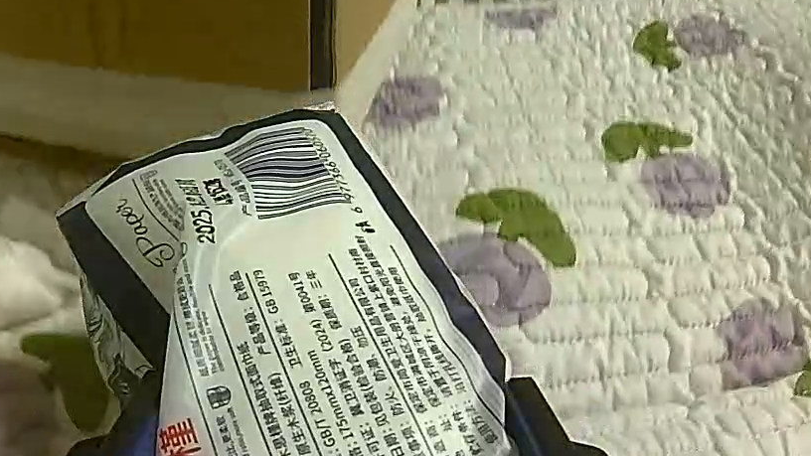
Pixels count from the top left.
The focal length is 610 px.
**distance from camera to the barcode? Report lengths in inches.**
5.5

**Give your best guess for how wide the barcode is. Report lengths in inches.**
0.8

